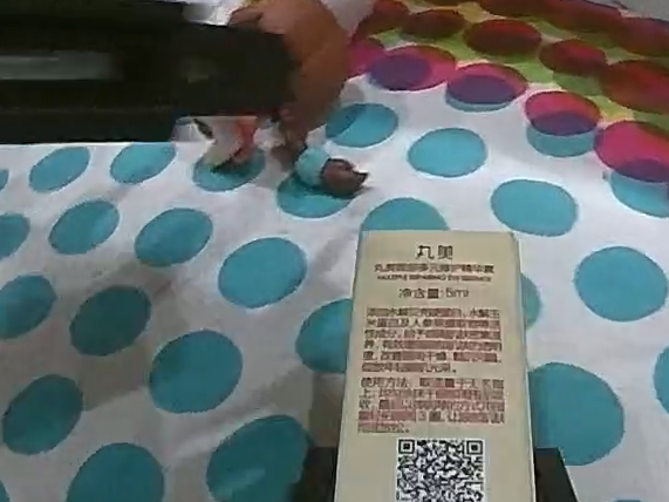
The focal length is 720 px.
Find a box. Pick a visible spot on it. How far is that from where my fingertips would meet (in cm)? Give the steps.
Where the fingertips would meet: at (438, 485), depth ≈ 12.9 cm
Box: at (434, 415), depth ≈ 10.8 cm
Forward = object depth − fingertip depth = 10.8 − 12.9 = -2.1 cm
Right of the fingertips ≈ -0.1 cm
Down from the fingertips ≈ -1.7 cm
Distance = √(forward² + right² + down²) = √((-2.1)² + (-0.1)² + (-1.7)²) = 2.7 cm
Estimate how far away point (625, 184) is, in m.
0.20
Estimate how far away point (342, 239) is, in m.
0.20
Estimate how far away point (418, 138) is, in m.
0.22
